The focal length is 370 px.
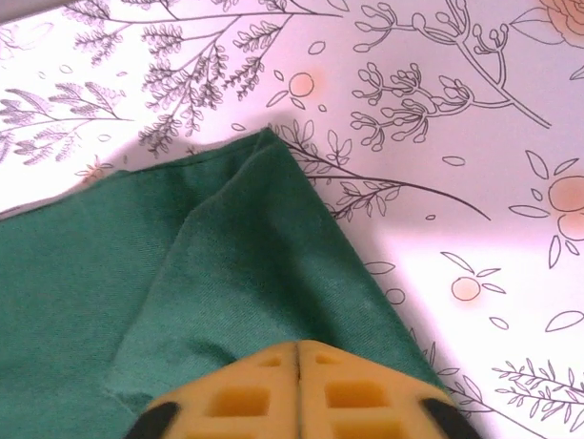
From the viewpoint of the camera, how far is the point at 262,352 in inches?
3.29

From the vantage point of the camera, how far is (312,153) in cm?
13.2

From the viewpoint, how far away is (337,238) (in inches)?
4.98

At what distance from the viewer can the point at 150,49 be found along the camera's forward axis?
14.9 centimetres

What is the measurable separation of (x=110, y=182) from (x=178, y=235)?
43 millimetres

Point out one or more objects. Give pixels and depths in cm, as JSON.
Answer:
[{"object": "fabric", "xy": [223, 263], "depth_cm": 12.7}]

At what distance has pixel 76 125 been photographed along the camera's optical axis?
159 millimetres

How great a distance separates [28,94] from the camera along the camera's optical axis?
166 mm

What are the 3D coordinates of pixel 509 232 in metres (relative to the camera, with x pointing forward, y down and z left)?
(0.116, 0.004, -0.069)

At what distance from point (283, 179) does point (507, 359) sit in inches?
3.68

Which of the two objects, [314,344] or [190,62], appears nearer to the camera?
[314,344]

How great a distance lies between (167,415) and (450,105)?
0.12 metres

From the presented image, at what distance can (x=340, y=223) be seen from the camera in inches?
5.13

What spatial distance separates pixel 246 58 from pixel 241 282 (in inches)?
3.23

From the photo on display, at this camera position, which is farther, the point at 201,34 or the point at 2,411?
the point at 2,411

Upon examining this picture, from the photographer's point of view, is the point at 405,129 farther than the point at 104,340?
No

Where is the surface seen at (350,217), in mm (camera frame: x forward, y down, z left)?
(130, -1, -20)

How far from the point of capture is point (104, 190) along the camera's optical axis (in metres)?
0.15
